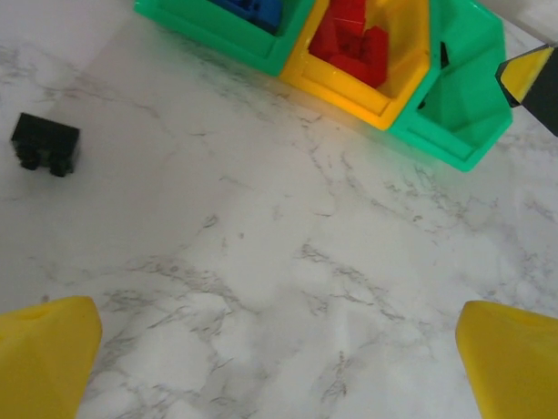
[INFO] point (480, 187)/point (134, 395) closer to camera: point (134, 395)
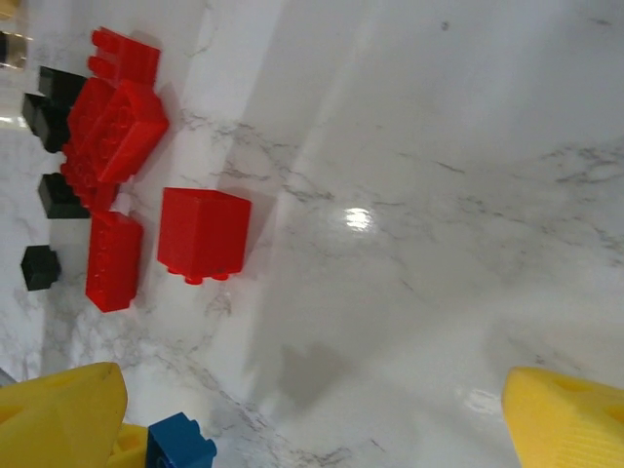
[INFO] point (588, 263)/point (59, 241) closer to camera: point (588, 263)
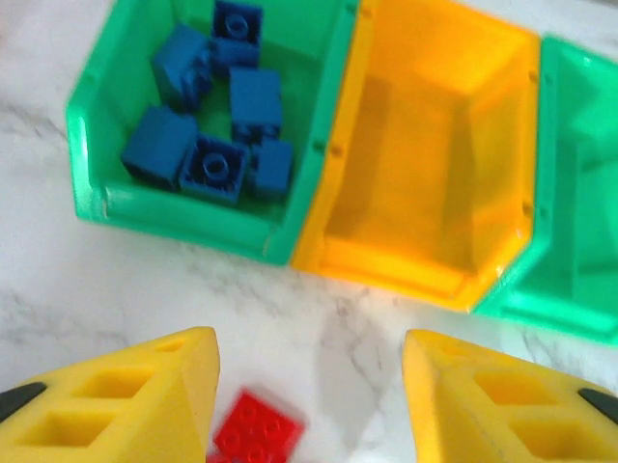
[INFO] point (16, 35)/point (122, 78) closer to camera: point (122, 78)
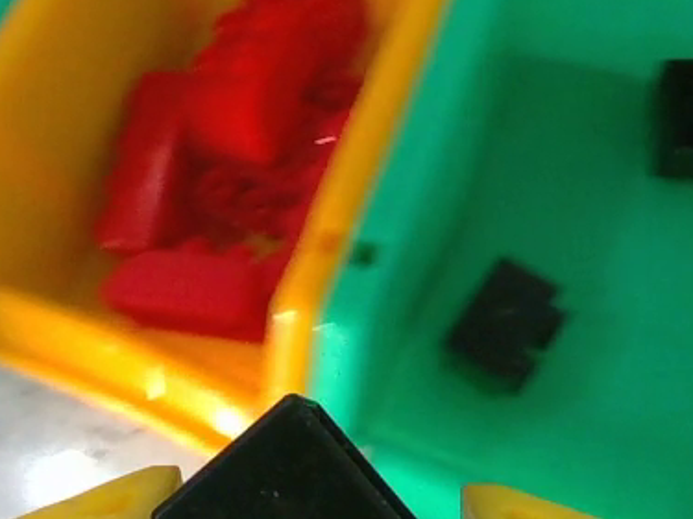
[INFO] point (374, 96)/point (669, 385) closer to camera: point (374, 96)
